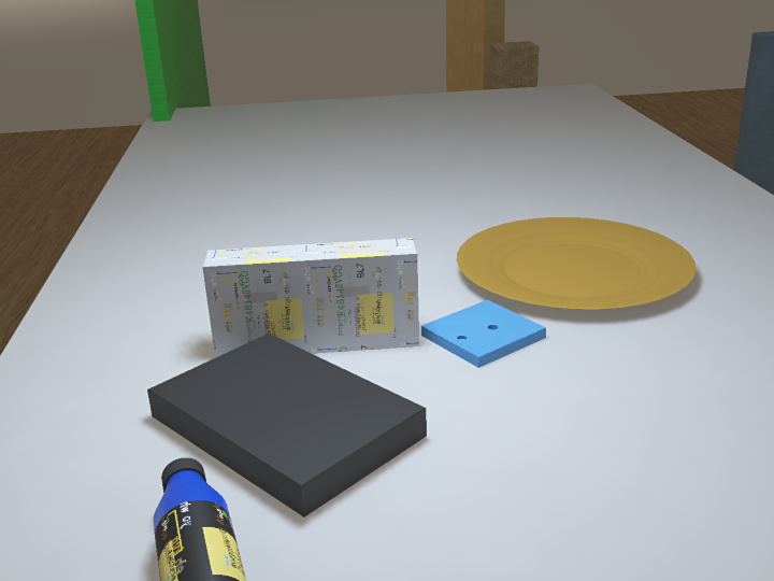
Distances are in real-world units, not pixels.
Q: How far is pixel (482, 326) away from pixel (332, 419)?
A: about 223 millimeters
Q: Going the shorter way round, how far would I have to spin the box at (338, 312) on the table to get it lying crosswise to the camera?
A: about 4°
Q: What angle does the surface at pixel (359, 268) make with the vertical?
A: about 0°
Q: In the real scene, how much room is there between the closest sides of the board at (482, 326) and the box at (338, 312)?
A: about 4 millimeters
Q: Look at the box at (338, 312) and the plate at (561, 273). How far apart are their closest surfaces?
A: about 90 millimeters
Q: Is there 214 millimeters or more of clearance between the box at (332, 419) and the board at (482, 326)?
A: no
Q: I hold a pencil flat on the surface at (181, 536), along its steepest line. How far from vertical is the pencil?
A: about 70°
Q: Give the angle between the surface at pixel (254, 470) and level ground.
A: about 90°
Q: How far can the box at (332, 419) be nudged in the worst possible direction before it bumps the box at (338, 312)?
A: about 4 millimeters
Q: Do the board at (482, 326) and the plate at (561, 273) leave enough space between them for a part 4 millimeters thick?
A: yes
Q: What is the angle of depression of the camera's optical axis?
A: about 25°
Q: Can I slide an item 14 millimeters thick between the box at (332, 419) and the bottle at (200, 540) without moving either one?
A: yes
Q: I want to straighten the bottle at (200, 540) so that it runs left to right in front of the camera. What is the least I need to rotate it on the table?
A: about 71°
